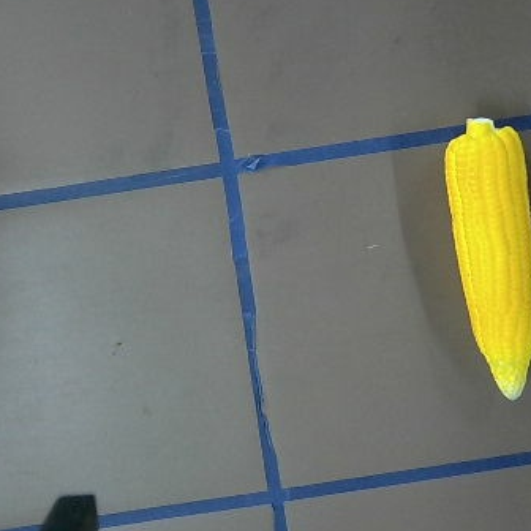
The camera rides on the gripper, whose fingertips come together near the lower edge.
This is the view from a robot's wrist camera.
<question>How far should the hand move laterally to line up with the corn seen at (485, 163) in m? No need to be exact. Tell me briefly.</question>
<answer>For the corn: 0.12 m to the right.</answer>
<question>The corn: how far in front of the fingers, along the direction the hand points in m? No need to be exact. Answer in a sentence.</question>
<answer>The corn is 0.30 m ahead.</answer>
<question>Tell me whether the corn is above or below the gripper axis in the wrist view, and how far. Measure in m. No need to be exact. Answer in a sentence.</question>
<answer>Nudge it 0.08 m up.</answer>
